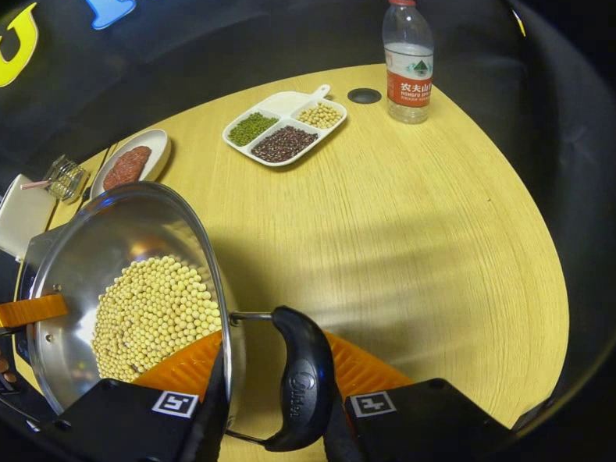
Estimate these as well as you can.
Query: How much is the distance from the divided bean dish at (286, 128) to the point at (343, 346)? Round it.
Result: 33 centimeters
Query: how far away is the divided bean dish at (286, 128) from the camera in this shot
Round it.
Result: 34 centimeters
Query: Depth-wise, which is further back, the point at (136, 114) or the point at (343, 346)?
Result: the point at (136, 114)
Query: Camera-to-point at (154, 195) range? Round it.
Result: 17 centimeters
Query: Of the point at (428, 133) and the point at (461, 260), which one is farther from the camera?
Result: the point at (428, 133)
Query: What is the distance between the camera and the point at (252, 411)? Round it.
Result: 17 centimeters
